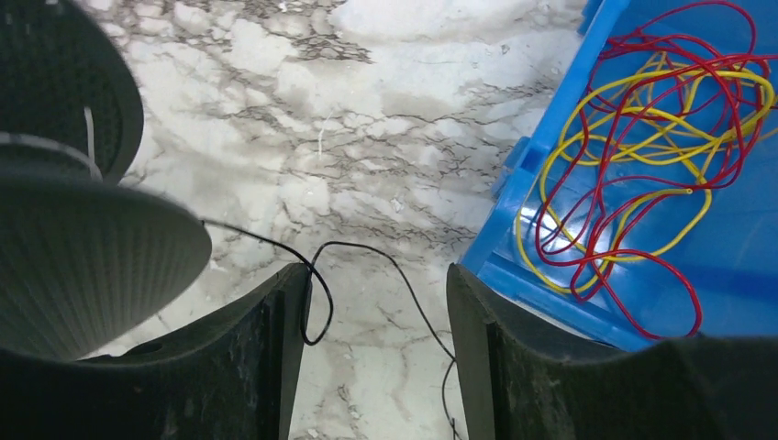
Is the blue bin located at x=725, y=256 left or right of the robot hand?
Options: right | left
right
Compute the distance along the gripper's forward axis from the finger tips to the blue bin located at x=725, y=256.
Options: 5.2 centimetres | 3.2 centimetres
5.2 centimetres
